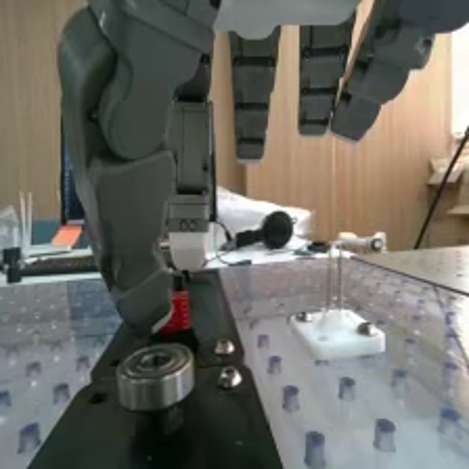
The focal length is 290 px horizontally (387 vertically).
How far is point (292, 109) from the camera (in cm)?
261.2
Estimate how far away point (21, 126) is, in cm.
247.6
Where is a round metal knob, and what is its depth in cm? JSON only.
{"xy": [158, 377], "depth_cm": 8.3}
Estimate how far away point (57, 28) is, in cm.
248.0
